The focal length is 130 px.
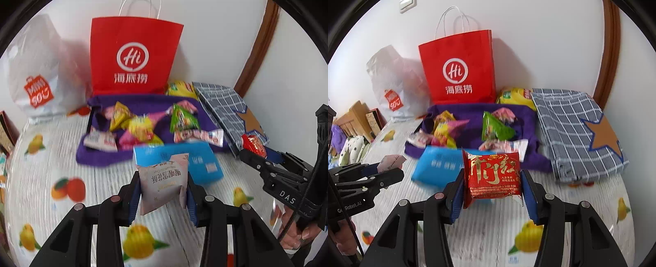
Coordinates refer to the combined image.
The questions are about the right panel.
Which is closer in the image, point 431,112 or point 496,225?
point 496,225

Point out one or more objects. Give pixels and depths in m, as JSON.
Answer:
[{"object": "purple cloth tray", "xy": [471, 115], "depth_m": 0.405}, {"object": "red snack packet", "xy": [492, 174], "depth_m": 0.102}]

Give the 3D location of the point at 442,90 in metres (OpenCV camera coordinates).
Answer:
(-0.177, -0.168, 0.384)

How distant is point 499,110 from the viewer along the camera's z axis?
12.81 inches

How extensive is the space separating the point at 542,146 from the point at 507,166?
0.230 m

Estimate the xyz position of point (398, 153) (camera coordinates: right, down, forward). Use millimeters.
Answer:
(-294, 44, 305)

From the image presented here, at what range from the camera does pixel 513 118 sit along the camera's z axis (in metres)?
0.320

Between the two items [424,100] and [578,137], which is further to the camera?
[424,100]

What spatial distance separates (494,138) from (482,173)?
186 millimetres

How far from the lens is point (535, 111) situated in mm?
385

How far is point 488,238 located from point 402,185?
23.2 cm

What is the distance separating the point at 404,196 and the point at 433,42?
1.366 ft

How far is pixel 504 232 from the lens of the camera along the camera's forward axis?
6.80 inches

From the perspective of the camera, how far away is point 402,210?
0.177ft

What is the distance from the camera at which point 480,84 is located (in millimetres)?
357

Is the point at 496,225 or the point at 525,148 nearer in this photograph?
the point at 496,225

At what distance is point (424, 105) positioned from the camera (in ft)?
1.378

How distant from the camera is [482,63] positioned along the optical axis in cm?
30.5
